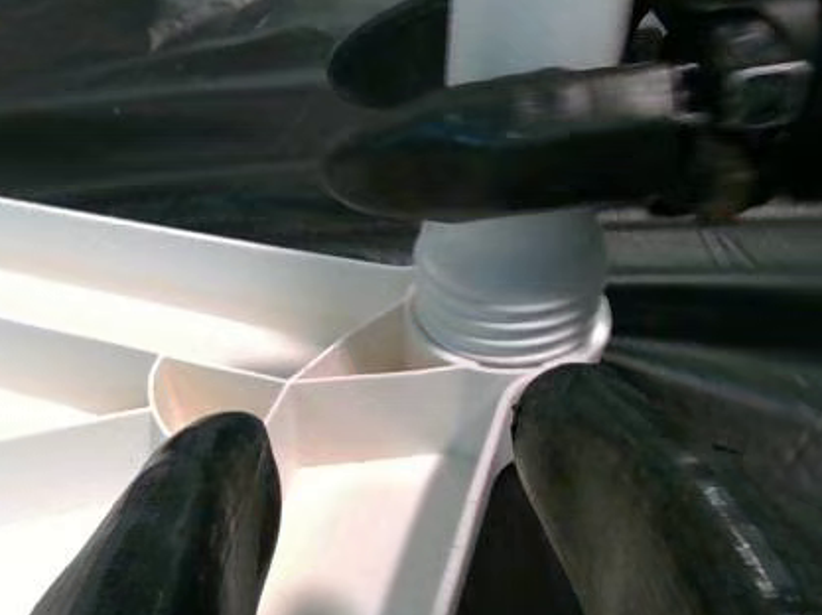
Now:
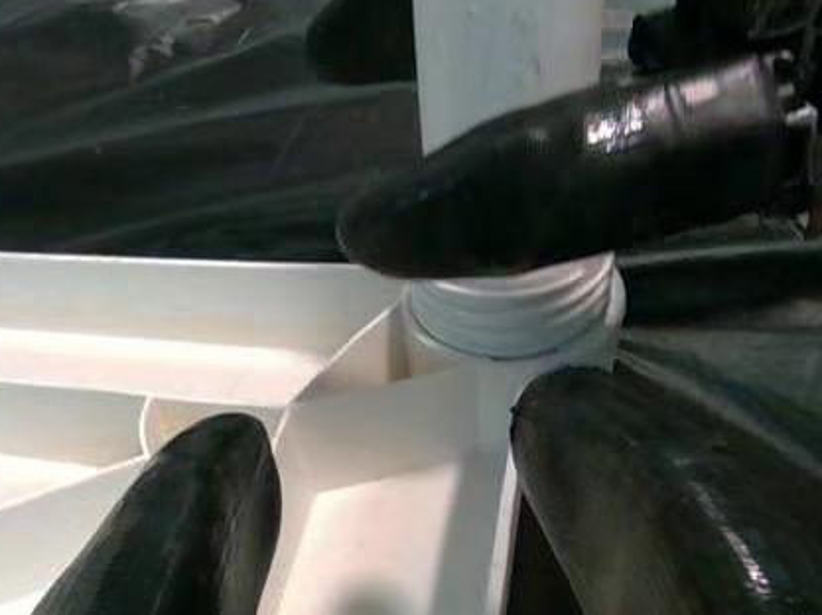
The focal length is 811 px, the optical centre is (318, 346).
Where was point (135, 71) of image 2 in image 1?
[155, 42]
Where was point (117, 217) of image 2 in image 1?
[128, 172]
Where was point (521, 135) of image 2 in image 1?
moved
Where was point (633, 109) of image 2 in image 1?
moved
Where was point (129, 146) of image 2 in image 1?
[145, 109]
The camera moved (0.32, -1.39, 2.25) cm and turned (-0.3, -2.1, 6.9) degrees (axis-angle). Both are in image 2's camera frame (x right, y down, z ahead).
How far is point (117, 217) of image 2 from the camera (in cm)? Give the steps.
Same point in image 1: (128, 172)
Lens distortion: small
With the camera's turn undone = (128, 172) rotated by (0.3, 2.1, -6.9) degrees = (139, 191)
Disparity in y = 191 - 217 = -26 px
Pixels from centre = 191 - 346 = -155 px
Depth = (focal length * move down - pixels from centre * move ahead) / disparity = (811 * (-1.39) - (-155) * 2.25) / (-26) = (-1127.29 - (-348.75)) / (-26) = -778.54 / (-26) = 29.9 cm
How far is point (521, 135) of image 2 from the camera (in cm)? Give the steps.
Same point in image 1: it moved, so can't triangulate
Depth by eye: about 11.8 cm
